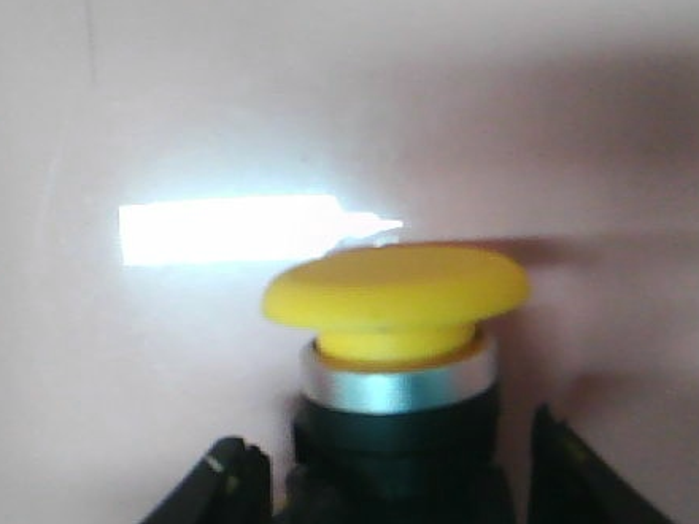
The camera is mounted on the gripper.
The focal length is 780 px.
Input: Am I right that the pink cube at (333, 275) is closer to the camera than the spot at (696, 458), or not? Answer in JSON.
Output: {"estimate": null}
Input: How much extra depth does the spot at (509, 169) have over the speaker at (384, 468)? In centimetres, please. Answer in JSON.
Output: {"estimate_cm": null}
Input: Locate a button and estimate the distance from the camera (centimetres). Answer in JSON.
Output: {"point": [397, 378], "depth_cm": 10.1}
